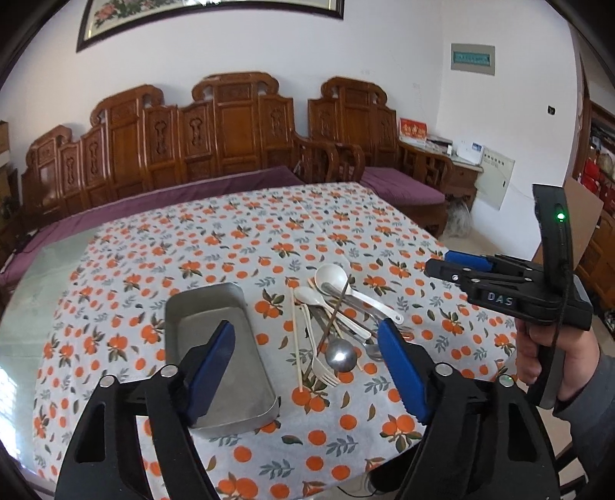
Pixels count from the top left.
Work out how far the spot at (153, 183) is from the camera's viewpoint. Answer in centimeters. Digits only.
Answer: 113
If I'm looking through this camera, how far away is the spot at (366, 187), in centimeters? Digits only.
Answer: 110
Is the spot at (284, 98) or the spot at (299, 435) the nearer one?
Answer: spot at (299, 435)
What distance separates the spot at (287, 70) from the camera, in centimeters? Digits only.
Answer: 114
